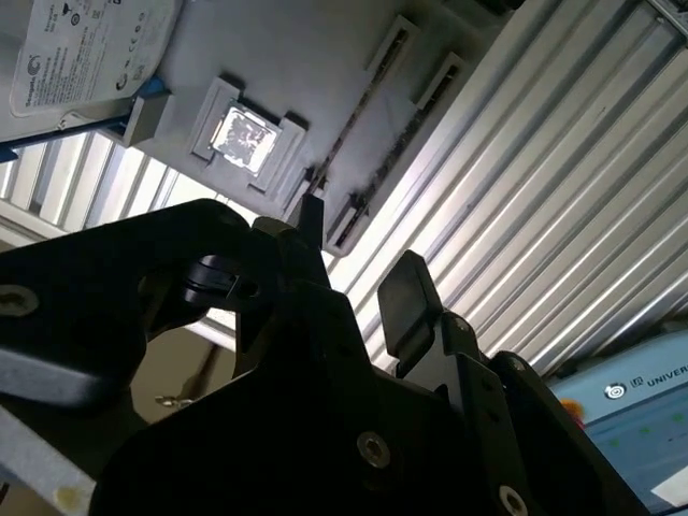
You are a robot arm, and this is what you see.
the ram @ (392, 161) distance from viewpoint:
28.9 centimetres
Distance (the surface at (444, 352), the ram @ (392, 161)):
20.4 centimetres
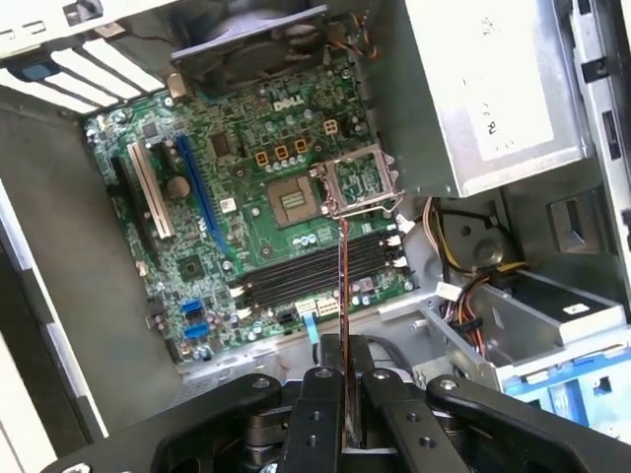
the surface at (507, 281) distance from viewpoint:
32.7 centimetres
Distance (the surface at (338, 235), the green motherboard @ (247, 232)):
8.5 centimetres
